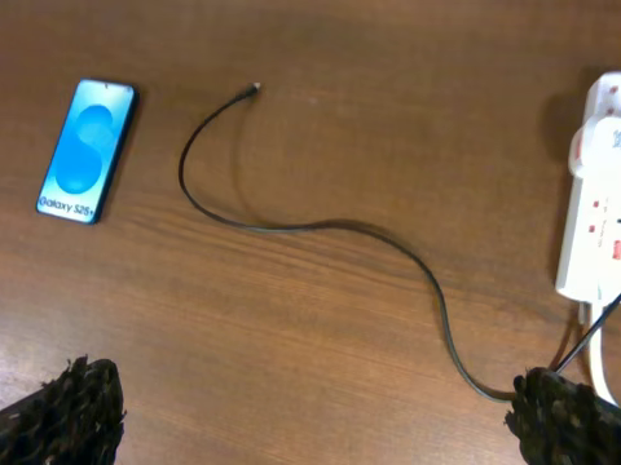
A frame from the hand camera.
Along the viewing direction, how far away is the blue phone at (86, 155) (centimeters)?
roughly 45.2 centimeters
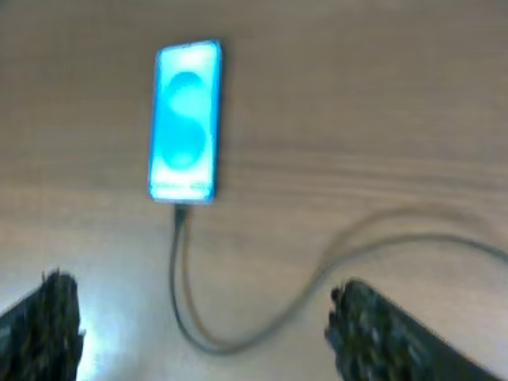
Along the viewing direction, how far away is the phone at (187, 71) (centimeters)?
roughly 44.2 centimeters
